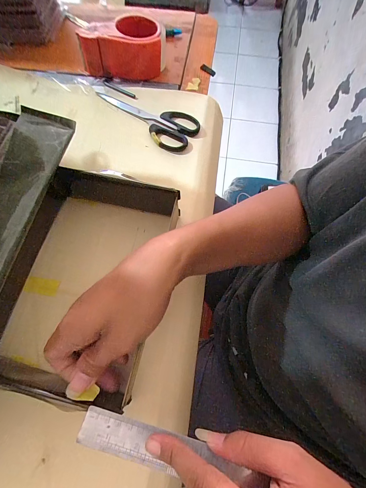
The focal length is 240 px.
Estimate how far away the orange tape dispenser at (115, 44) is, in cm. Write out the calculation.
Endpoints: (79, 45), (165, 46)
Actual span ≈ 15.0 cm
Span in pixels = √((165 - 79)² + (46 - 45)²) = 86 px
Depth = focal length × actual span / span in pixels = 240 × 15.0 / 86 = 41.9 cm
